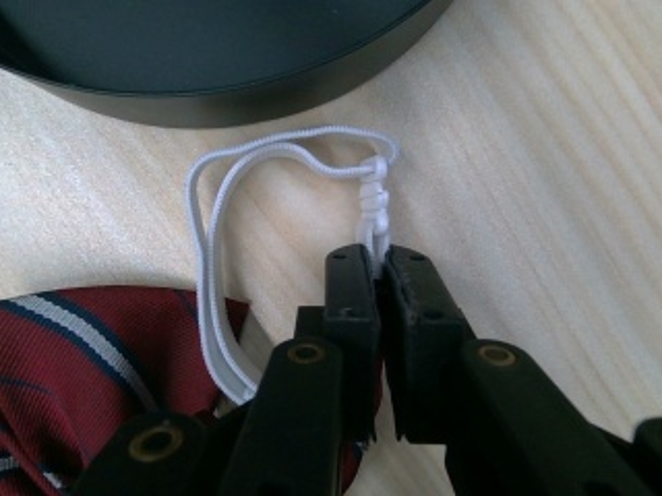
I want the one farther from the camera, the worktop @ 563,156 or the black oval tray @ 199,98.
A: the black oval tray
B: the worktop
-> B
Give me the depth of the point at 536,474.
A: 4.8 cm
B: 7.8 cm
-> A
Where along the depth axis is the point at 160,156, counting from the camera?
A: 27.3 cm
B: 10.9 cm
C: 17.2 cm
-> B
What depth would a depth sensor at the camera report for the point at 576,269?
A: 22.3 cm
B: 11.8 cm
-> B
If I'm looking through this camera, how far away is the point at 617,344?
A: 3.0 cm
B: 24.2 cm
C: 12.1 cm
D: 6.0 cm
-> C
